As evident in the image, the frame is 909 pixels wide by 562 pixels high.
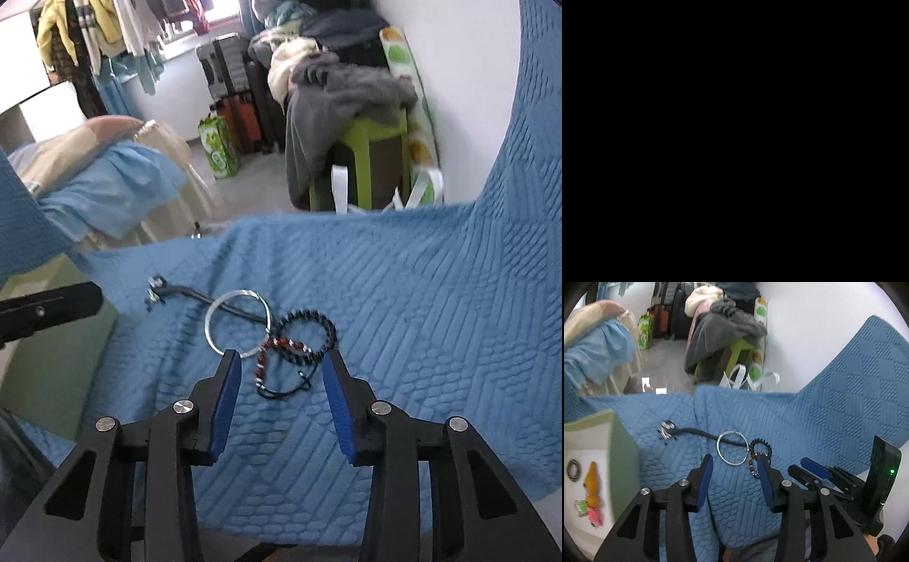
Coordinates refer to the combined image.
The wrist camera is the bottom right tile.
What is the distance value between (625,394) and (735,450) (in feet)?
2.858

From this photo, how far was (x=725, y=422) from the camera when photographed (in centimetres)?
27.8

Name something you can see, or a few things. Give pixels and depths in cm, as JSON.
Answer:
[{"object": "blue quilted cover", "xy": [812, 419], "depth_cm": 37.4}]

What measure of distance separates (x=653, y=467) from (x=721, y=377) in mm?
918

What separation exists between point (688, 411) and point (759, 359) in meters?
0.677

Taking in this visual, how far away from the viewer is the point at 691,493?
0.231 feet

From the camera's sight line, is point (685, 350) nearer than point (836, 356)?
No

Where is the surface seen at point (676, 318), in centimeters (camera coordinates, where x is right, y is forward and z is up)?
(-58.7, 92.3, 106.1)

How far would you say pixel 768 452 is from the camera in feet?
0.903

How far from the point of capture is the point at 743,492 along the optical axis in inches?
8.26

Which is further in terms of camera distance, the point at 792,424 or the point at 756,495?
the point at 792,424

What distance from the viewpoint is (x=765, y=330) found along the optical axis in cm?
52.7

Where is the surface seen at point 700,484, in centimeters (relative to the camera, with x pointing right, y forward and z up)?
(-2.2, 7.8, -4.0)

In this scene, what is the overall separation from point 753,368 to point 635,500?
839mm

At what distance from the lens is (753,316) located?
2.339 feet

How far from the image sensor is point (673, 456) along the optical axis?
20.4 centimetres

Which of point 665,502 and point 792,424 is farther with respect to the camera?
point 792,424

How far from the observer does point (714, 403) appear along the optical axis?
0.293 m
